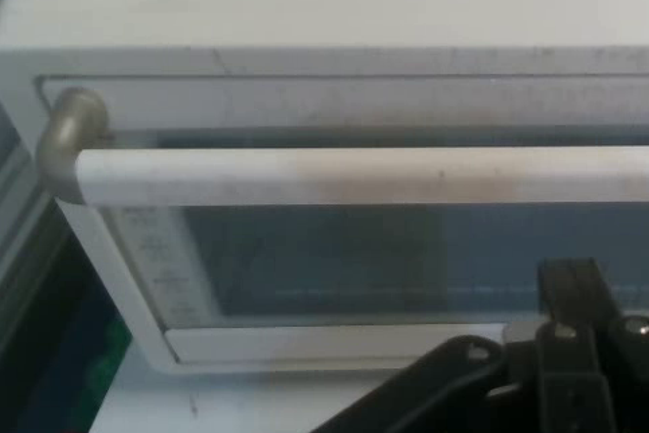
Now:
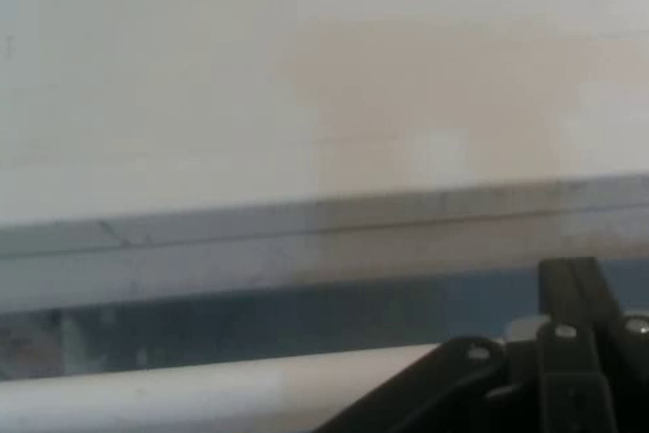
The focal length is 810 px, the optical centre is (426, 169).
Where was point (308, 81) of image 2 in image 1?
out of view
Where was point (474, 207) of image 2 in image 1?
[476, 66]
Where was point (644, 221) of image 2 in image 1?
[596, 90]
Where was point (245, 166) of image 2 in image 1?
[316, 24]
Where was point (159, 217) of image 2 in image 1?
[255, 52]
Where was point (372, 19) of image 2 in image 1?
out of view
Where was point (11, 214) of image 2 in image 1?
[153, 40]
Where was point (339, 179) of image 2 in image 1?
[382, 37]
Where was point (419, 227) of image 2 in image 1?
[435, 81]
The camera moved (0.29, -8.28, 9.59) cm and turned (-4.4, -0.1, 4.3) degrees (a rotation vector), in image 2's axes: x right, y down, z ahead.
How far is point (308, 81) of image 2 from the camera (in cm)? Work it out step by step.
Match in image 1: out of view, so can't triangulate
Estimated depth ≈ 26.0 cm
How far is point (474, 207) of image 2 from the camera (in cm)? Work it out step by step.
Match in image 1: (476, 66)
Lens distortion: small
With the camera's turn undone = (476, 66) rotated by (4.4, 0.1, -4.3) degrees = (468, -1)
Parallax in y = -1 - 207 = -208 px
Pixels from centre = -1 - 169 = -170 px
Depth = (focal length * move down - pixels from centre * move ahead) / parallax = (810 * (-8.28) - (-170) * 9.59) / (-208) = (-6706.8 - (-1630.3)) / (-208) = -5076.5 / (-208) = 24.4 cm
